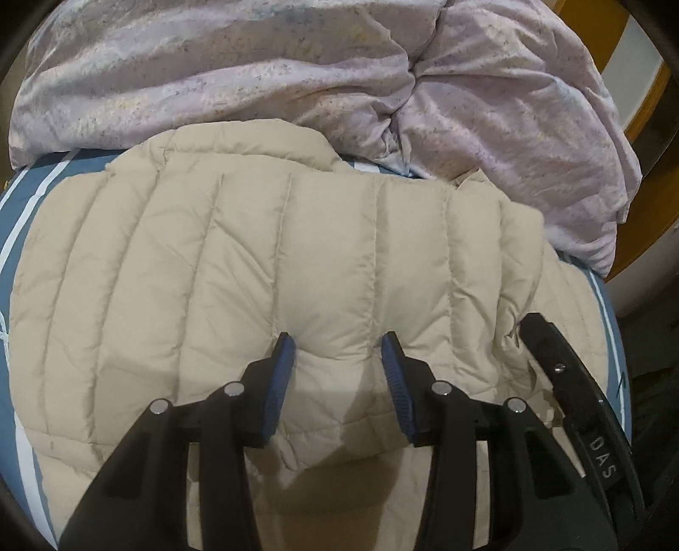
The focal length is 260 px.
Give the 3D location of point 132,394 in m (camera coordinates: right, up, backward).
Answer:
(-0.104, -0.059, -0.090)

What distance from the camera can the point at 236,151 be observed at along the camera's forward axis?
0.547 feet

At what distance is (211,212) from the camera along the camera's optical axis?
0.145 metres

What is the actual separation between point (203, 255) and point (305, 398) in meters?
0.094

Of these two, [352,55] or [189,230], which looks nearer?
[189,230]

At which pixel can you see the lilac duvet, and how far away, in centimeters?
(255,72), 17.8 centimeters

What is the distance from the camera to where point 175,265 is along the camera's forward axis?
130 millimetres

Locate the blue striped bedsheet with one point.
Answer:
[26, 204]

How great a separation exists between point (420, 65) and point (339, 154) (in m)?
0.156

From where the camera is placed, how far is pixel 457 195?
14.6 centimetres

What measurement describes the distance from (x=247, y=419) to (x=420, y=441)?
0.051 metres

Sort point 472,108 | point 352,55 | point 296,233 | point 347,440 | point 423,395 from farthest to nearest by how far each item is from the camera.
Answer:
point 472,108 > point 352,55 > point 296,233 > point 347,440 > point 423,395

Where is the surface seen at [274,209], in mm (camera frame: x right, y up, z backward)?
(-35, 37, -136)

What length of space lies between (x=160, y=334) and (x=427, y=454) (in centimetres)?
15.6

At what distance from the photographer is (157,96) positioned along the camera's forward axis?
0.167m

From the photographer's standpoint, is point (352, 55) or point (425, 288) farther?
point (352, 55)

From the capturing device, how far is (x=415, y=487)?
0.099 meters

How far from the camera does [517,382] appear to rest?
11.6cm

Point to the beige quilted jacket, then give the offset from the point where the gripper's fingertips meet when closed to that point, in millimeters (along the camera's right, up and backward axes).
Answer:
(263, 271), offset (-37, 37, 5)

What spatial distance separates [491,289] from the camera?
125mm
